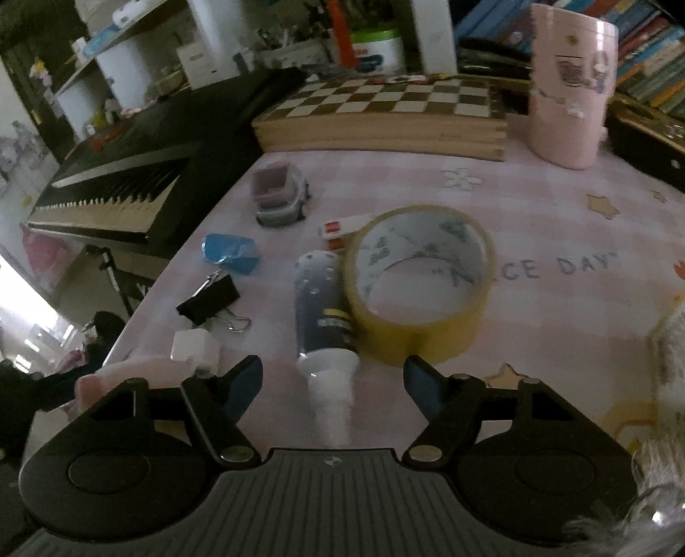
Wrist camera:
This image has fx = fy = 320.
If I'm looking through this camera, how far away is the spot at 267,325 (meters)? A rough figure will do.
0.21
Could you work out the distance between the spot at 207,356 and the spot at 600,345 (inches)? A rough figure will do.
10
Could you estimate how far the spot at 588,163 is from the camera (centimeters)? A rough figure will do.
23
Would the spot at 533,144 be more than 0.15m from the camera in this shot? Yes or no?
yes
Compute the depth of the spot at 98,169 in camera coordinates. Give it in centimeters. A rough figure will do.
51
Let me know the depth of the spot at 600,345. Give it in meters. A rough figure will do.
0.14
